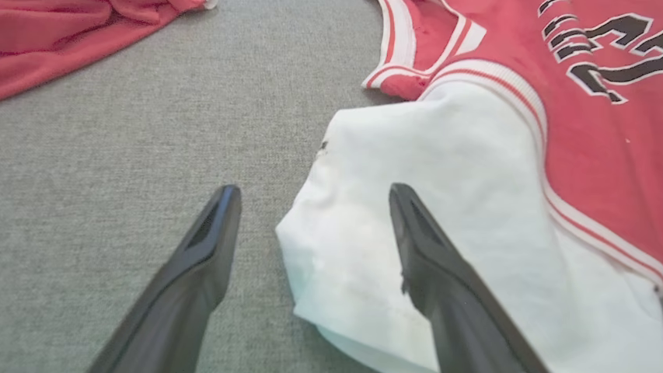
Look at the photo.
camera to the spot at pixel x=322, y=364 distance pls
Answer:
11.7 centimeters.
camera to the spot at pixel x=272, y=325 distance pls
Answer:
12.1 centimeters.
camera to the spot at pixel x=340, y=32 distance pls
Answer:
24.2 centimeters.
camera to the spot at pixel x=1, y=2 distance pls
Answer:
15.5 centimeters.
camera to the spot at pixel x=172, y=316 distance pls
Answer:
7.0 centimeters.
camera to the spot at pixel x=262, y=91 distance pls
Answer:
18.7 centimeters.
